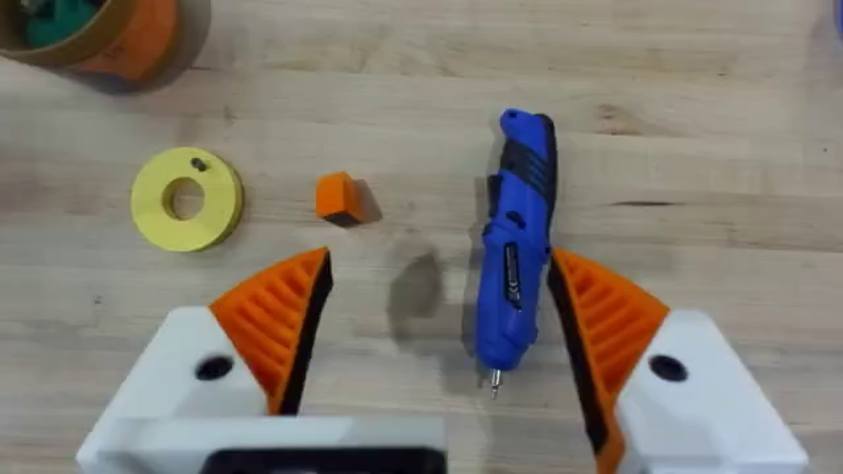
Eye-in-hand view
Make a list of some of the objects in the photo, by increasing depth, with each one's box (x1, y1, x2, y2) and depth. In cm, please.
orange cube: [316, 172, 365, 226], 34.1 cm
orange cylindrical container: [0, 0, 180, 87], 37.7 cm
blue electric screwdriver: [476, 109, 557, 399], 37.9 cm
yellow tape roll: [132, 147, 244, 251], 41.1 cm

